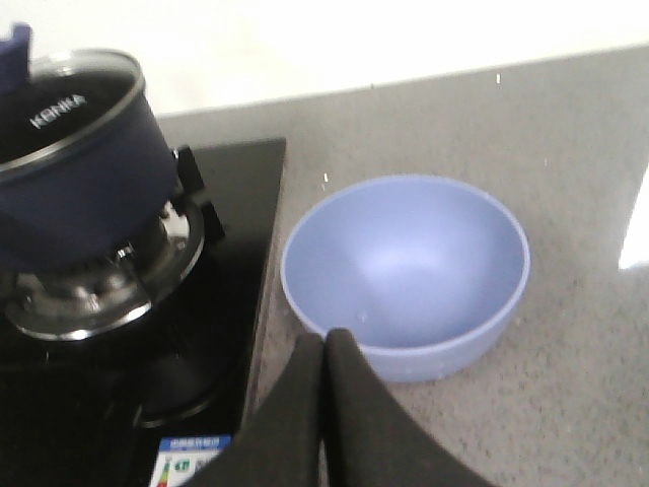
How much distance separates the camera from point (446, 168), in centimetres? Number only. 48.4
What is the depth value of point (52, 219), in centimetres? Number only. 32.5
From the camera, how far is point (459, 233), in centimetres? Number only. 35.4
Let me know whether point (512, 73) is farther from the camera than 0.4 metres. yes
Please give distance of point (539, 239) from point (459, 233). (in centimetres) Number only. 8.3
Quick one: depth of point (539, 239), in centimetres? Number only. 39.3
